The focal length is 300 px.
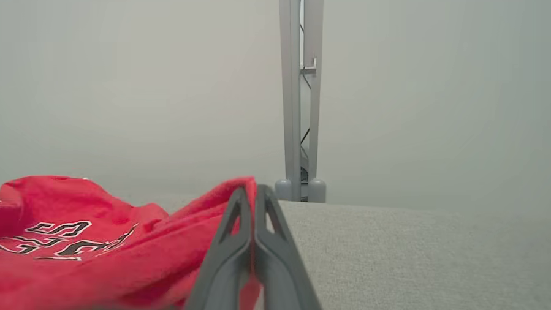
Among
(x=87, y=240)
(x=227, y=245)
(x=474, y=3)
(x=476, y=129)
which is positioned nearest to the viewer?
(x=227, y=245)

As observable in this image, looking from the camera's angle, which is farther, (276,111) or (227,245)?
(276,111)

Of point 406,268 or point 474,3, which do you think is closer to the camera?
point 406,268

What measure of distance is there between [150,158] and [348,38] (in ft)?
1.604

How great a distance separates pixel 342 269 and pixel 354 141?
0.370 metres

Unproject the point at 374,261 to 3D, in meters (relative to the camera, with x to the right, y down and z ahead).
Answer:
(0.095, 0.103, 0.293)

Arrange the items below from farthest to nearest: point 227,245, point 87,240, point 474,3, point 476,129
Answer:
1. point 476,129
2. point 474,3
3. point 87,240
4. point 227,245

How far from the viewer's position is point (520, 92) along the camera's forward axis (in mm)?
530

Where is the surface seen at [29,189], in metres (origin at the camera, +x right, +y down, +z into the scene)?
(-0.284, 0.039, 0.320)

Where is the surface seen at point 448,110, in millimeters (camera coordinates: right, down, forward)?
(304, -78, 561)

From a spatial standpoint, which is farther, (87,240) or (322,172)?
(322,172)

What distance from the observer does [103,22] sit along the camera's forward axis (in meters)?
0.573

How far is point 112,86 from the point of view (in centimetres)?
62.2

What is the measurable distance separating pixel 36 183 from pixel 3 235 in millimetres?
67

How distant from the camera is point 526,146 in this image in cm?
56.2

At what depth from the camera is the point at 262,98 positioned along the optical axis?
1.981ft

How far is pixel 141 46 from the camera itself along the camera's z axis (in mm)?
586

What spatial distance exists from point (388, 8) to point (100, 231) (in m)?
0.533

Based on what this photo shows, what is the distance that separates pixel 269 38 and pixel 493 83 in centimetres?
38.5

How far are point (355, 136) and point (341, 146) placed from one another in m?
0.034

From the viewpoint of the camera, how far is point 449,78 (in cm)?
54.1

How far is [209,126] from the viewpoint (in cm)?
63.7

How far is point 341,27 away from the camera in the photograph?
0.538 meters
